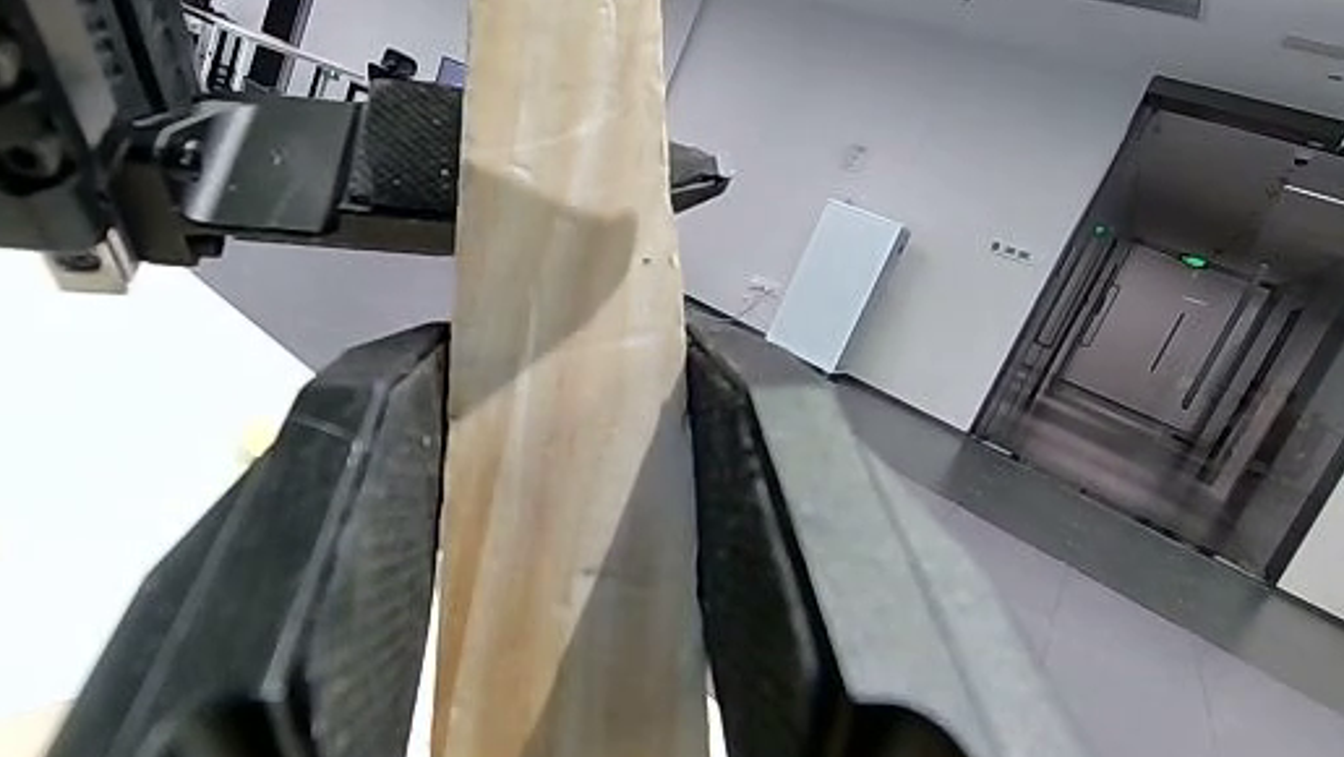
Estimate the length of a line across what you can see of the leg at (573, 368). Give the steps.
Actual size ≈ 2.8 cm
Opposite edges: (450, 368), (685, 368)
Apparent size = 685 − 450 = 235 px
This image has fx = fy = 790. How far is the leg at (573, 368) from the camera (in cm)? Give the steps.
Depth = focal length × actual size ÷ apparent size = 790 × 2.8 ÷ 235 = 9.4 cm
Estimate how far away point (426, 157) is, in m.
0.129
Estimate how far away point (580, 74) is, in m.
0.104
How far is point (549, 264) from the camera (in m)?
0.098
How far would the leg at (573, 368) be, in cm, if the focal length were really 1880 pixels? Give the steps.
Depth = focal length × actual size ÷ apparent size = 1880 × 2.8 ÷ 235 = 22.4 cm
